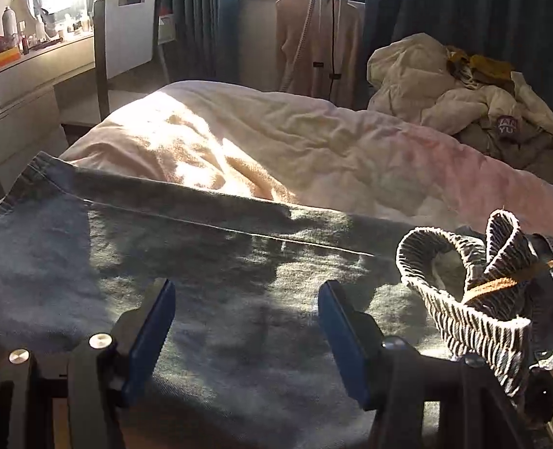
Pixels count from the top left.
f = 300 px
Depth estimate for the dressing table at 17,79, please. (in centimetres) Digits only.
60.2
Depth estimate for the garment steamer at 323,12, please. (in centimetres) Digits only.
98.5
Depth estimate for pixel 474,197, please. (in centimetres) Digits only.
35.7
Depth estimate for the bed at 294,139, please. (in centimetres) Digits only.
40.5
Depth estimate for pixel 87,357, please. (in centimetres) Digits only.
6.2
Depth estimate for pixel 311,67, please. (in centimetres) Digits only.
120.3
